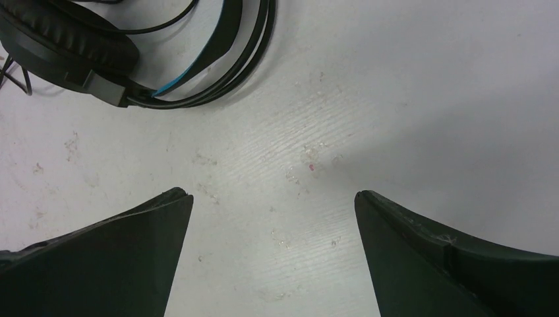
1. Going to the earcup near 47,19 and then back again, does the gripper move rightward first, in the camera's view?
no
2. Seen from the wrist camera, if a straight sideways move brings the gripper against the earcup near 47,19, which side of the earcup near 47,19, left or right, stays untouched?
left
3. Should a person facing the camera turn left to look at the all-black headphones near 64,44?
no
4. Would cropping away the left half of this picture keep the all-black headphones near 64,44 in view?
no
